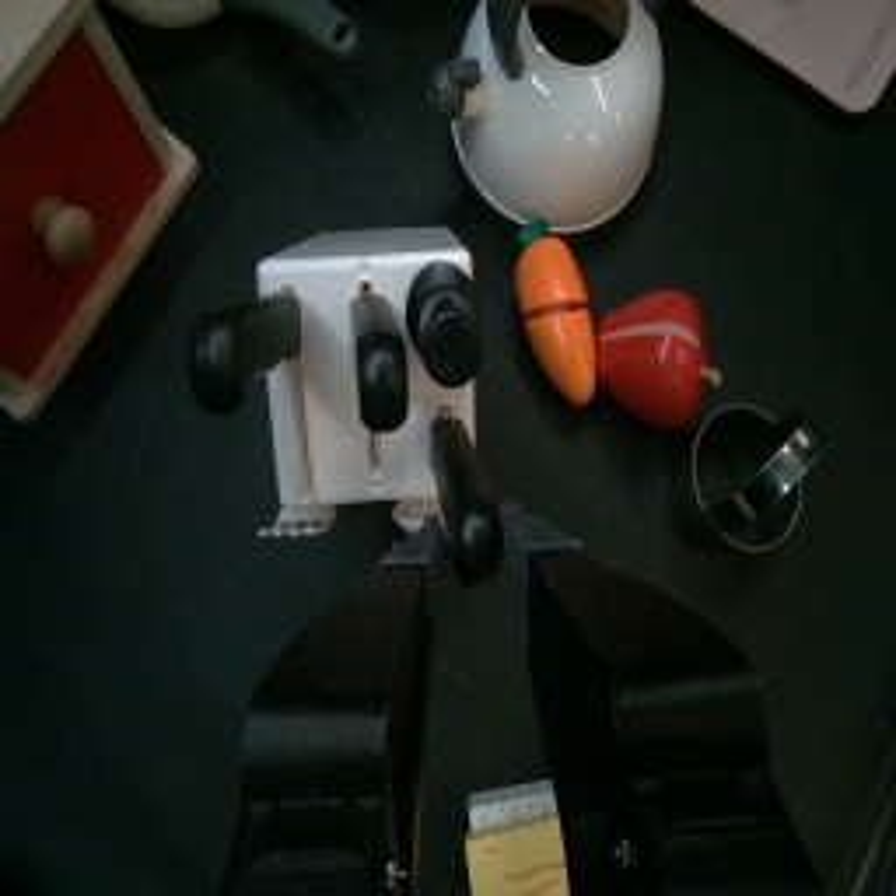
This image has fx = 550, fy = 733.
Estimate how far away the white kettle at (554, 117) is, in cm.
29.9
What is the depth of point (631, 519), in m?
0.29
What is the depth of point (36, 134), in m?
0.23
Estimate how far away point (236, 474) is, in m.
0.30
